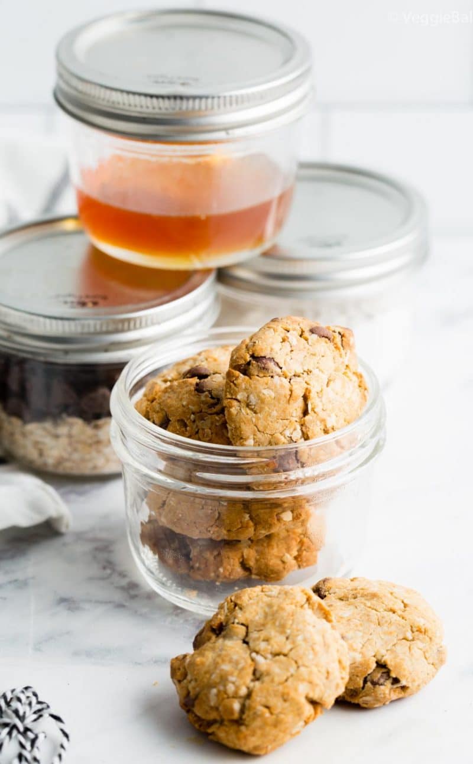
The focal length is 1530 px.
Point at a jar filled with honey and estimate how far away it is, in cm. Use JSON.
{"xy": [183, 133], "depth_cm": 51.9}
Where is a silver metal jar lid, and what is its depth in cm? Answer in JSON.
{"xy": [182, 73], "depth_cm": 54.8}
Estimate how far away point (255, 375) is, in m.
0.438
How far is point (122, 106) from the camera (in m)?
0.521
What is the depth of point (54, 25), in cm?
69.2
